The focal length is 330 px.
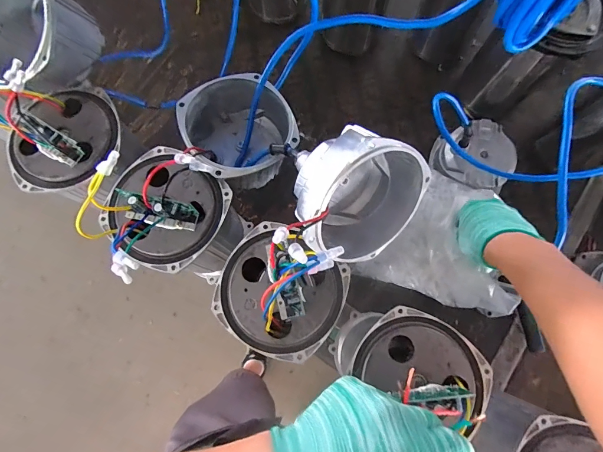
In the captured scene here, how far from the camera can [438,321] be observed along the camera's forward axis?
34.5 centimetres

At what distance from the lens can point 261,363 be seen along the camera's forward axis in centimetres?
120.1

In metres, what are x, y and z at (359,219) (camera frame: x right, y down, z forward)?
(0.071, -0.008, 0.402)

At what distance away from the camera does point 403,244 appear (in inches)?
21.64

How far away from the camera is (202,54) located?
727 mm

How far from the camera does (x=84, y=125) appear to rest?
0.40 m

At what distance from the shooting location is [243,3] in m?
0.72

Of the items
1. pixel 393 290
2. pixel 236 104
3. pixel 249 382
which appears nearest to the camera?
pixel 236 104

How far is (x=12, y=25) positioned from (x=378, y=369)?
616 mm

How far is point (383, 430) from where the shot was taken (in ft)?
0.72

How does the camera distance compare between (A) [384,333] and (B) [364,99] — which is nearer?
(A) [384,333]

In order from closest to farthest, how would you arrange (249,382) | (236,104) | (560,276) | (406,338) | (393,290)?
(560,276) → (406,338) → (236,104) → (393,290) → (249,382)

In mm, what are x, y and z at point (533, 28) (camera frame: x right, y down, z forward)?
(225, -192, 319)

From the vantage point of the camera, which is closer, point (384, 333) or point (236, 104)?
point (384, 333)

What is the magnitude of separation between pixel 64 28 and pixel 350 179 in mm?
366

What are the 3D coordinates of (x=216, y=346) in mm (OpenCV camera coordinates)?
(-333, 471, 1282)

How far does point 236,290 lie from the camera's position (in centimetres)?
35.4

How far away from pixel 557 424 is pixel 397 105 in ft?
1.84

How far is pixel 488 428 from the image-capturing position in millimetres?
373

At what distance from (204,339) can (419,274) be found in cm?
102.0

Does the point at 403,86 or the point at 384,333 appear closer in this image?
the point at 384,333

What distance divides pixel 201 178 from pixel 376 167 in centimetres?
20.5

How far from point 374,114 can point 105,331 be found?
1405 mm
